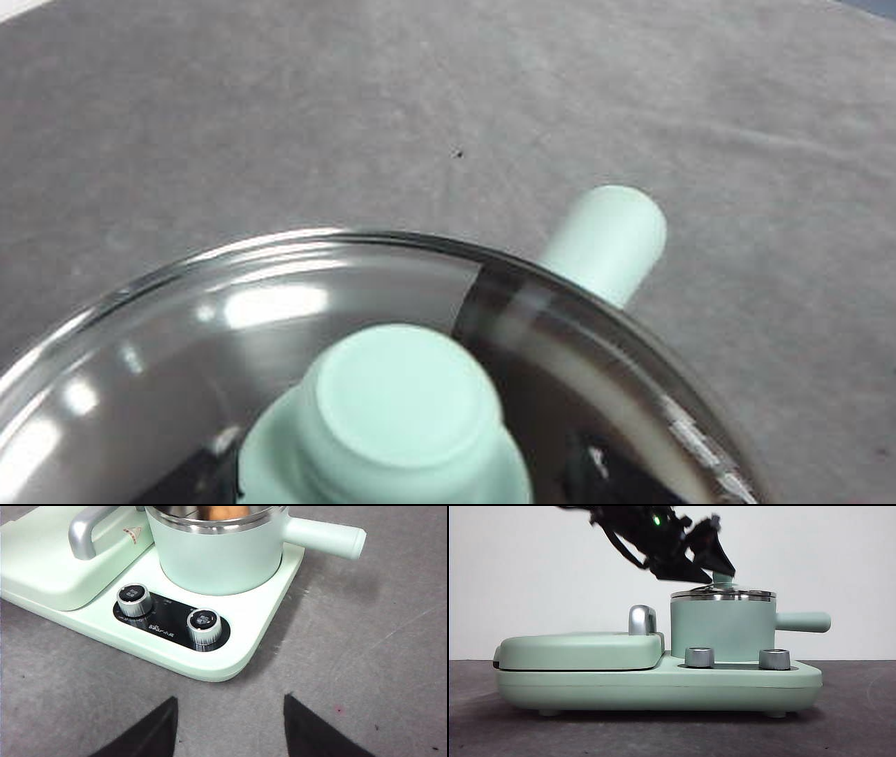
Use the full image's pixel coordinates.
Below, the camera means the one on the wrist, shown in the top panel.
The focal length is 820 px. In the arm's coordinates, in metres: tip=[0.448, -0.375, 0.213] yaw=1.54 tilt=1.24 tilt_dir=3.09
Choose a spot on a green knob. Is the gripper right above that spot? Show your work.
Green knob: pixel (382, 463)
Going straight down, the gripper lands at: (411, 460)
Gap right in the picture: about -0.005 m
Gap up in the picture: about -0.004 m
Picture right, in the arm's axes = (cos(yaw), sin(yaw)) = (cos(1.54), sin(1.54)) = (0.031, 1.000)
Picture up, in the arm's axes = (-sin(yaw), cos(yaw)) = (-1.000, 0.031)
Move = gap right * picture right + gap up * picture up = -0.005 * (0.031, 1.000) + (-0.004) * (-1.000, 0.031) = (0.004, -0.005) m
Goal = tip + move = (0.448, -0.375) + (0.004, -0.005) = (0.452, -0.380) m
Length of the move = sqrt(0.004^2 + (-0.005)^2) = 0.006 m
Lined up (within 0.02 m)? 0.006 < 0.02, so yes
